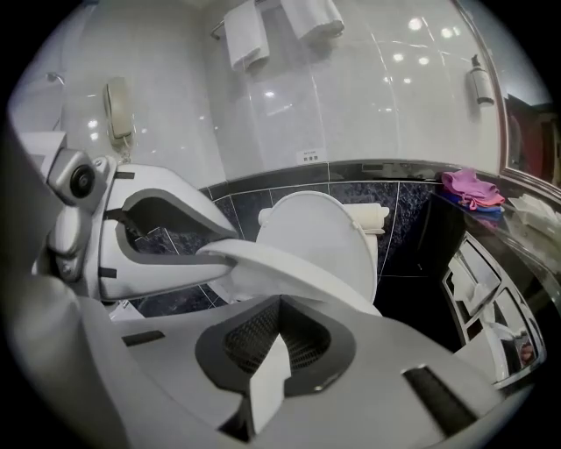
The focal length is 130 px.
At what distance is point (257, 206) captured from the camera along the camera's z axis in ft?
1.92

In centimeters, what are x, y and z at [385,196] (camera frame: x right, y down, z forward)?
(33.7, -10.0, 36.1)

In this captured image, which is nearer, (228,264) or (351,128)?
(228,264)

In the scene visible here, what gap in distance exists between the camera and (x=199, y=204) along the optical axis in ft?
0.33

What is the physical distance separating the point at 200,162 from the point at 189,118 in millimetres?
189

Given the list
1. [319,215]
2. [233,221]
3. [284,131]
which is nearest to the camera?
[319,215]

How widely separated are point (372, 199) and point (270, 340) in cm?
46.6

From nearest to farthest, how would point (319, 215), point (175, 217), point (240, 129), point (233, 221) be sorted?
point (175, 217), point (319, 215), point (240, 129), point (233, 221)

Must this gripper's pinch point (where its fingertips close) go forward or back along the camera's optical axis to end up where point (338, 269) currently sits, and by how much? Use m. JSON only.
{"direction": "forward", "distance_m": 0.196}

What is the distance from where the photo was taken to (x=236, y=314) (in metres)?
0.07

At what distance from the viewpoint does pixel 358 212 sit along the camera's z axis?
14.10 inches

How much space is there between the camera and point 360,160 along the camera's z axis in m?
0.35

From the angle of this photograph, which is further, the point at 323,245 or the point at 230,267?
the point at 323,245

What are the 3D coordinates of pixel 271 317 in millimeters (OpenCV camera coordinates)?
(-8, 69, 91)

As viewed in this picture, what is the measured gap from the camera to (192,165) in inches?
16.81

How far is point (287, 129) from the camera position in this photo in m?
0.39

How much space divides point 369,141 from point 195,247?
2.293ft

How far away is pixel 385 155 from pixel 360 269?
339mm

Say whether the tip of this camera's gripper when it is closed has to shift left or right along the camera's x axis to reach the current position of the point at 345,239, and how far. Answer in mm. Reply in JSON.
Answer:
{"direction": "right", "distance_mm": 149}

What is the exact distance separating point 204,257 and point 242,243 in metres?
0.03

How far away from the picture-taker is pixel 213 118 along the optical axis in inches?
17.91

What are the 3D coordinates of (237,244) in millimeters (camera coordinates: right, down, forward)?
(-35, 13, 103)

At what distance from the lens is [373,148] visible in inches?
12.34

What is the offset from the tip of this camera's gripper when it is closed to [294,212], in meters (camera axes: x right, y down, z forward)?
(0.037, -0.089, 0.207)

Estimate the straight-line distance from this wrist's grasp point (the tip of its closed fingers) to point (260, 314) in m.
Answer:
0.03

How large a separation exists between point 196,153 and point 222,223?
1.708 feet

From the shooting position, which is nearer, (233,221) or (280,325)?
(280,325)
